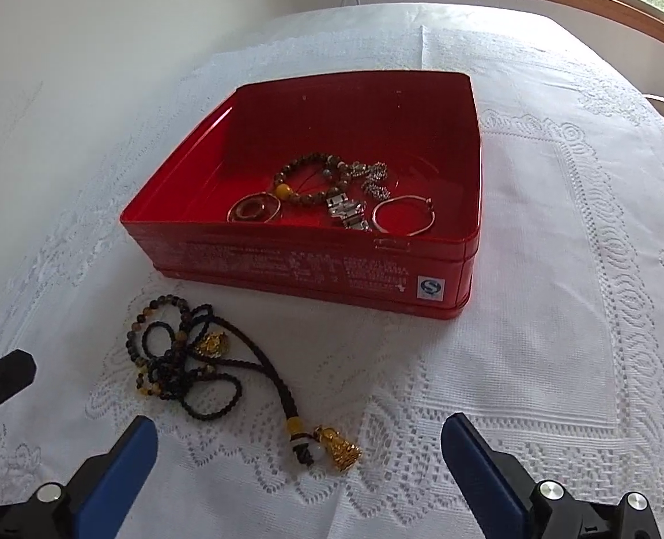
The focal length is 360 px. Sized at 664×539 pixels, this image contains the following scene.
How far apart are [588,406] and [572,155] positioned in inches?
10.15

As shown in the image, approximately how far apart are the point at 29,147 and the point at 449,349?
0.683 m

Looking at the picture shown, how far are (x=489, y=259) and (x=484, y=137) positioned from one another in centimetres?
16.7

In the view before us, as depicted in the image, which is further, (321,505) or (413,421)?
(413,421)

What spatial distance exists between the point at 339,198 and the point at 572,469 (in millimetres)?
251

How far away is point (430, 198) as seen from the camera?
0.911 feet

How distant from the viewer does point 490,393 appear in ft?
0.569

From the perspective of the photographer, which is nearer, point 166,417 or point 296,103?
point 166,417

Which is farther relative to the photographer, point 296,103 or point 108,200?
point 108,200

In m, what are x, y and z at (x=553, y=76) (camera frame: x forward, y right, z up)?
(0.422, 0.357, 0.319)

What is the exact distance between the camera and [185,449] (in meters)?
0.181

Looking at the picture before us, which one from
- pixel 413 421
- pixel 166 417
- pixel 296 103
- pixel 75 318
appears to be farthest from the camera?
pixel 296 103

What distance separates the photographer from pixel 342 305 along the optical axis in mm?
228

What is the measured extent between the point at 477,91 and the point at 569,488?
0.439 metres

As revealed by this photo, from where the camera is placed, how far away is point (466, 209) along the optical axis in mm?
258

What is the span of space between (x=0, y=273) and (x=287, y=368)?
54.0 cm

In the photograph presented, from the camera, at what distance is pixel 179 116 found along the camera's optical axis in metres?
0.533

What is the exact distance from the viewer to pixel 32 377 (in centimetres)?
11.9

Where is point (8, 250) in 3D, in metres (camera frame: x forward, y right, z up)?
(0.401, -0.524, 0.056)

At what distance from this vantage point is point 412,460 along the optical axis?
15.9 centimetres

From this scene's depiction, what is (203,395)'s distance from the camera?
0.204 metres

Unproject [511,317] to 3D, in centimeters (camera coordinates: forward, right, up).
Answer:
(19.9, 11.2, -2.6)

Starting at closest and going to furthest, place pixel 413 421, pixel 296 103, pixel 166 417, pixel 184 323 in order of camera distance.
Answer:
1. pixel 413 421
2. pixel 166 417
3. pixel 184 323
4. pixel 296 103
